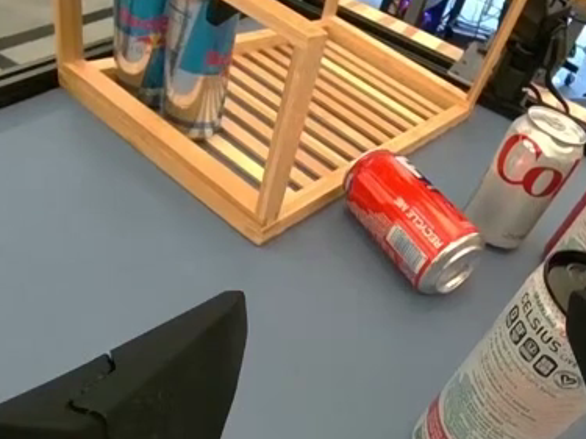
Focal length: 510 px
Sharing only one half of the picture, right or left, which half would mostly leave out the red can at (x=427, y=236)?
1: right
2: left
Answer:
2: left
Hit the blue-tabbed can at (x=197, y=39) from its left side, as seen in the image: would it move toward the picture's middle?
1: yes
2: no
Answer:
1: yes
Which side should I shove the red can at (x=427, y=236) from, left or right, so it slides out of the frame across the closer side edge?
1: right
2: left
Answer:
2: left
